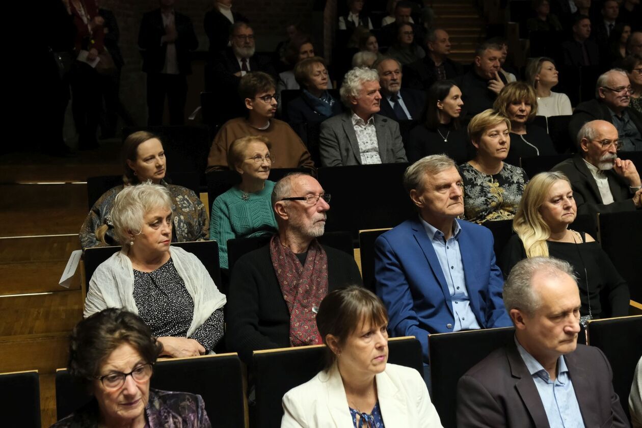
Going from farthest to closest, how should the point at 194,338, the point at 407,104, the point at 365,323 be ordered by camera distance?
the point at 407,104 > the point at 194,338 > the point at 365,323

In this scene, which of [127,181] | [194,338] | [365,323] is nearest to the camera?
[365,323]

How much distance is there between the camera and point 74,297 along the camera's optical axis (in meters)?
3.32

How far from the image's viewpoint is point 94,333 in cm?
168

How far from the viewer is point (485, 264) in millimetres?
2545

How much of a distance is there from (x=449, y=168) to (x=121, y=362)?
4.32ft

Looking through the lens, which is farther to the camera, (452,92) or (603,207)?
(452,92)

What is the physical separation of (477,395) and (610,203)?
1.81m

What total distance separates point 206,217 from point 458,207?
1.01 m

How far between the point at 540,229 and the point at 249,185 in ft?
3.63

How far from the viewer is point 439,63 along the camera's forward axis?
552 cm

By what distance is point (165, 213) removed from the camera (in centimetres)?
242

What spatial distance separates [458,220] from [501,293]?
0.27 meters

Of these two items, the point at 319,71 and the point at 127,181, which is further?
the point at 319,71

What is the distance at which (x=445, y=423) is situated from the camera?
2.02 metres

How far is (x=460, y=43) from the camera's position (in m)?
8.27

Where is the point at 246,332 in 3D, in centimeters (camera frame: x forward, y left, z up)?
(231, 21, -34)

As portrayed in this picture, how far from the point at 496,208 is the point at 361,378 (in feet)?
5.17

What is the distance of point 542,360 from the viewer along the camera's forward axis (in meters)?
1.90

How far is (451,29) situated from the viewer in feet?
27.5

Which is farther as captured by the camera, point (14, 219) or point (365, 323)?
point (14, 219)

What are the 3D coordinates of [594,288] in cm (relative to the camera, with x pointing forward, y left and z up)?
(268, -91, -25)

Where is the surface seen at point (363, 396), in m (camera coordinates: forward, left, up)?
(1.86, -0.10, -0.42)
